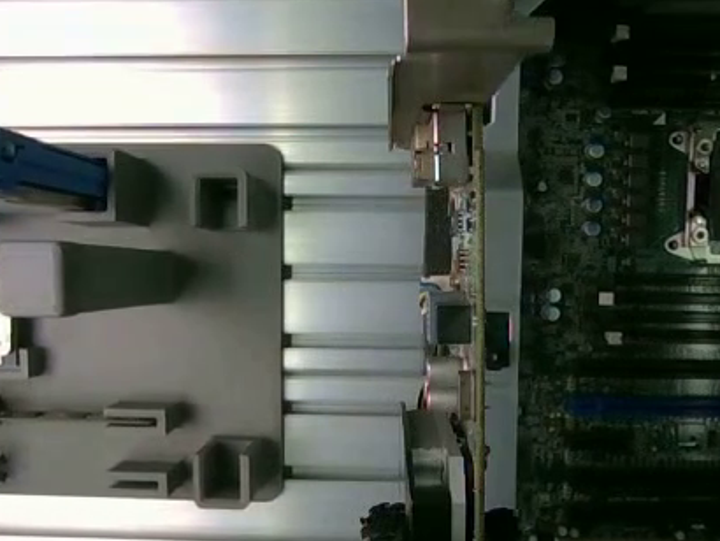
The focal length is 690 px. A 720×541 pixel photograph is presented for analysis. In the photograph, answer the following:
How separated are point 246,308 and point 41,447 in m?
0.151

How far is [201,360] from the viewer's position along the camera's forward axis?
406 mm

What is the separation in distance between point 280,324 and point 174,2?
19.2cm

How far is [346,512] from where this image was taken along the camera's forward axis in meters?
0.402

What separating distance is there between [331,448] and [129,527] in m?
0.134

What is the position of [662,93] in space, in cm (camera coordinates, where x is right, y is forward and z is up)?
(16.0, 36.4, 9.3)

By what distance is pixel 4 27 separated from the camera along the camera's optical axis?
422 millimetres

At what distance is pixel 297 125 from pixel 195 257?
3.75 inches

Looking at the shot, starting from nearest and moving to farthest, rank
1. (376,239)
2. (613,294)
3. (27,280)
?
(27,280)
(613,294)
(376,239)

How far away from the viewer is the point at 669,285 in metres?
0.365

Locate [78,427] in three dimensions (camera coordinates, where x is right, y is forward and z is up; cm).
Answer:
(-16.7, 41.2, -9.4)

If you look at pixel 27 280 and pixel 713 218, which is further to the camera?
pixel 713 218

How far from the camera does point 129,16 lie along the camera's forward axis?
1.357 feet

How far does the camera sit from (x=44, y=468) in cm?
41.5

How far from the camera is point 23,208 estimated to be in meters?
0.410

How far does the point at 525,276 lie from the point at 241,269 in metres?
0.161

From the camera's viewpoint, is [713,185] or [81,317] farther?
[81,317]

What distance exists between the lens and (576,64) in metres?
0.369

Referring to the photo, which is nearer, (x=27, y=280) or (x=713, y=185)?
(x=27, y=280)

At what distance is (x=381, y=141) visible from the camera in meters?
0.399

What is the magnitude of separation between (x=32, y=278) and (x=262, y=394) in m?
0.166

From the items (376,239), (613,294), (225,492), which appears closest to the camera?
(613,294)

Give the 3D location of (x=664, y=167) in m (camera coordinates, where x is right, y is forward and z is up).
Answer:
(0.163, 0.365, 0.055)
